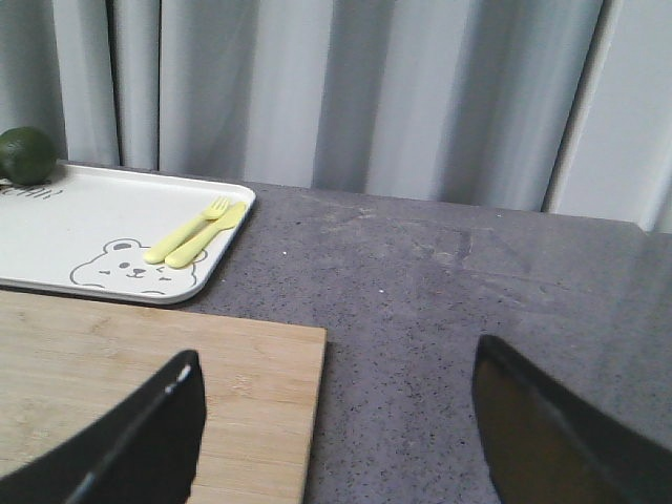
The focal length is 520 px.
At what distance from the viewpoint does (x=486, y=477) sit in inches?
12.86

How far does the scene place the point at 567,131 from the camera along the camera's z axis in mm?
689

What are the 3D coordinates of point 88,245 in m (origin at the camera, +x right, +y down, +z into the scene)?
(-0.250, 0.005, 0.533)

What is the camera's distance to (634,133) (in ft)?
2.17

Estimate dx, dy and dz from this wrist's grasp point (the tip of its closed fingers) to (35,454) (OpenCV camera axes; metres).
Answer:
(-0.172, 0.089, 0.179)

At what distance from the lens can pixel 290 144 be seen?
0.74m

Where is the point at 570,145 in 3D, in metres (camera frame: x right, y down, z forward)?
(0.314, -0.125, 0.687)

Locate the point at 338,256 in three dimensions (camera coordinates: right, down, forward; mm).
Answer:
(6, 18, 563)

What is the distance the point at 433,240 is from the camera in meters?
0.62

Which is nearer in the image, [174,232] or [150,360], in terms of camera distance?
[150,360]

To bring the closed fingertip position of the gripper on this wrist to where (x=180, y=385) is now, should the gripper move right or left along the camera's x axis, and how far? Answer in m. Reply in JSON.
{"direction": "left", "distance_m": 0.031}

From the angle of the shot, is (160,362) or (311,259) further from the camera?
(311,259)

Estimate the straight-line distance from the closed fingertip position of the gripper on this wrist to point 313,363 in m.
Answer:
0.27

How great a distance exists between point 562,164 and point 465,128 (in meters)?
0.14

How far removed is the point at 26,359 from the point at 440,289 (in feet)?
1.18

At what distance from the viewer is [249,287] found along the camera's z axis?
495 mm

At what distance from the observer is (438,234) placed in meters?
0.63

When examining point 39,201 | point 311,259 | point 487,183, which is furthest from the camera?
point 487,183

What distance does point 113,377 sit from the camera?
0.35 meters

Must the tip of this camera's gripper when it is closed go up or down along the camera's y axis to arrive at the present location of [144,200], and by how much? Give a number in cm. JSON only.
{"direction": "up", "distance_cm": 8.1}

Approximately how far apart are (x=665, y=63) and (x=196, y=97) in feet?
1.94

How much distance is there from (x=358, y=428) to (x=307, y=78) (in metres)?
0.48

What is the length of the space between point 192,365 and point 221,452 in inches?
9.05

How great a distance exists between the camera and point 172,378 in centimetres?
9.8

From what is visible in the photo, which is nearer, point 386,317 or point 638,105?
point 386,317

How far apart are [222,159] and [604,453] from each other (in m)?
0.75

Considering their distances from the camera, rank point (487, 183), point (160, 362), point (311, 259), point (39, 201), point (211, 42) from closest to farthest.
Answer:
point (160, 362), point (311, 259), point (39, 201), point (211, 42), point (487, 183)
